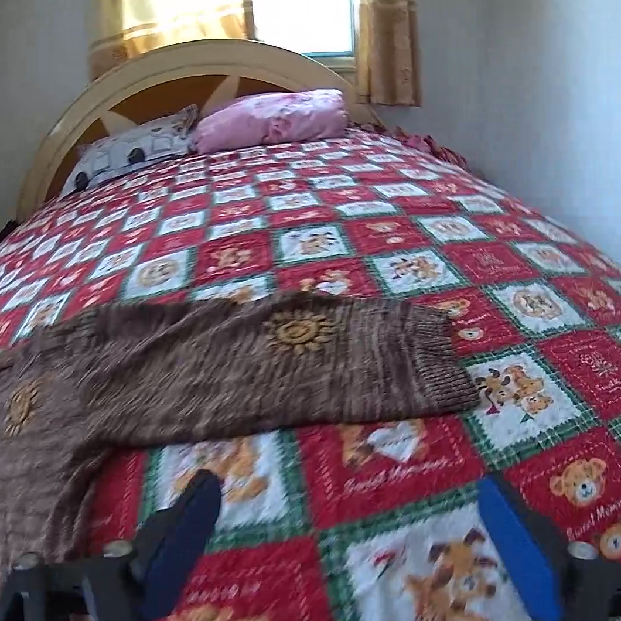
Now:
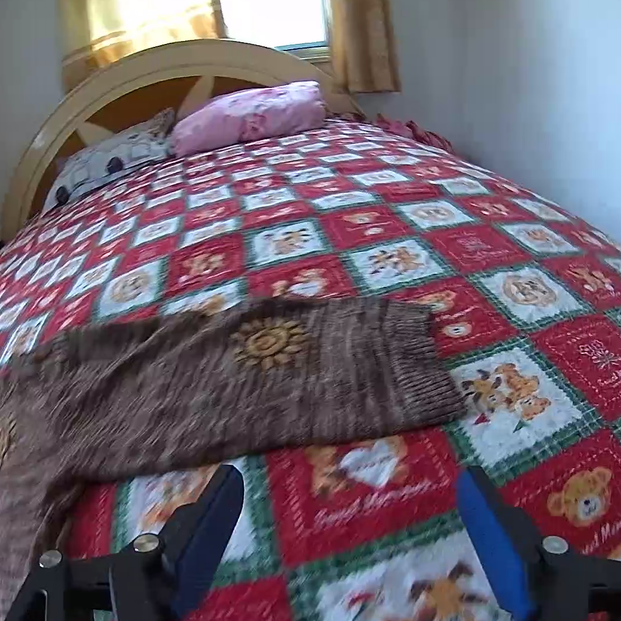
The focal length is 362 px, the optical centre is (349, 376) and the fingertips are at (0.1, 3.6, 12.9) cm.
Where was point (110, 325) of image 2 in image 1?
[139, 306]
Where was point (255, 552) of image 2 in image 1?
[287, 514]
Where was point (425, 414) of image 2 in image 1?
[443, 402]
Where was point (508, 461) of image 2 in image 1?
[515, 447]
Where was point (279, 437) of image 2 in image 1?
[312, 413]
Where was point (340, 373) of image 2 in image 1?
[367, 362]
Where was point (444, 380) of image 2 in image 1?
[461, 374]
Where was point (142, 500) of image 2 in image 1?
[173, 466]
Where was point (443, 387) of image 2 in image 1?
[459, 380]
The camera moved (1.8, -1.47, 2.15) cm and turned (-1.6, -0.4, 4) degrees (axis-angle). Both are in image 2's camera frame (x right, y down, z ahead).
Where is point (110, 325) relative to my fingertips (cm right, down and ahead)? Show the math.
Match in image 1: (139, 306)
Lens distortion: too large to triangulate
Estimated depth ≈ 26.1 cm
Right of the camera ≈ -20.7 cm
Down from the camera ≈ -4.5 cm
Offset = (right, down, depth) − fingertips = (-20.7, -4.5, 26.1) − (0.1, 3.6, 12.9) = (-20.8, -8.1, 13.2) cm
Between the fingers? no
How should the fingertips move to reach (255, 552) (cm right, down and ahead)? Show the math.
Match in image 1: (287, 514)
Lens distortion: too large to triangulate
Estimated depth ≈ 14.4 cm
Right of the camera ≈ -4.2 cm
Down from the camera ≈ 7.8 cm
Offset = (right, down, depth) − fingertips = (-4.2, 7.8, 14.4) − (0.1, 3.6, 12.9) = (-4.3, 4.2, 1.5) cm
Between the fingers? no
